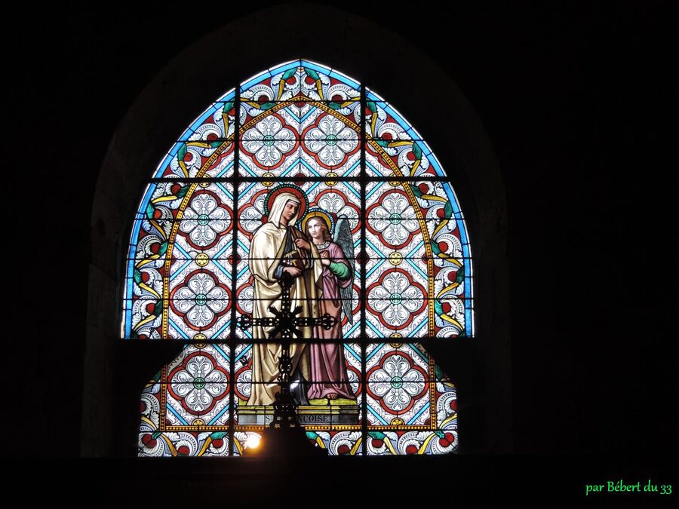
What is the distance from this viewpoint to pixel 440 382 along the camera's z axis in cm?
828

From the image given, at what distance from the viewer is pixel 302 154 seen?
8.91 meters

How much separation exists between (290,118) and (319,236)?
41.1 inches

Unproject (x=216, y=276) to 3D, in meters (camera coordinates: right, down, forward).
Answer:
(-0.96, 0.17, 8.57)

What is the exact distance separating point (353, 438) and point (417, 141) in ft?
8.16

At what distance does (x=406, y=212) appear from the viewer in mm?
8734

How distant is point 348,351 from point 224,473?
8.51 feet

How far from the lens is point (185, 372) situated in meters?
8.34

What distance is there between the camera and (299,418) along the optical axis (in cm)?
816

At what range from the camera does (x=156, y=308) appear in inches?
335

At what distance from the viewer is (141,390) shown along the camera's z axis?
827 centimetres

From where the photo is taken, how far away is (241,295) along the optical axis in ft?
28.0

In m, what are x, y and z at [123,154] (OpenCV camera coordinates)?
(-1.63, -0.76, 8.34)

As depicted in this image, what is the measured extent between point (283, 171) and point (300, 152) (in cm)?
21

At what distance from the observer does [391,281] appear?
8547mm

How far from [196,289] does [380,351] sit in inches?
59.1

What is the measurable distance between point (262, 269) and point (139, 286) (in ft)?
3.13

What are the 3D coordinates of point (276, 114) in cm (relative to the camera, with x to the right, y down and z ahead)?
(-51, -115, 902)
